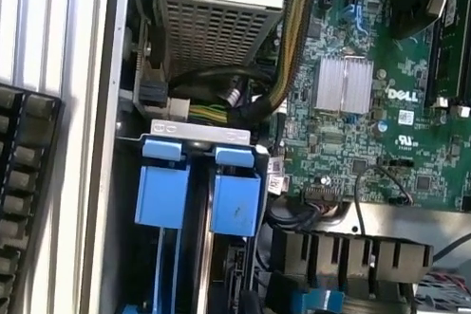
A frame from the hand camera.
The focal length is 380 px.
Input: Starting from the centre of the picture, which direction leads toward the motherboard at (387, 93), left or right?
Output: right
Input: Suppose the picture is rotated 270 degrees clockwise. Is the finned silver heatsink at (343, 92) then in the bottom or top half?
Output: top
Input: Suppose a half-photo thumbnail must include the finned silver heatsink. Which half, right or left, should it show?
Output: right
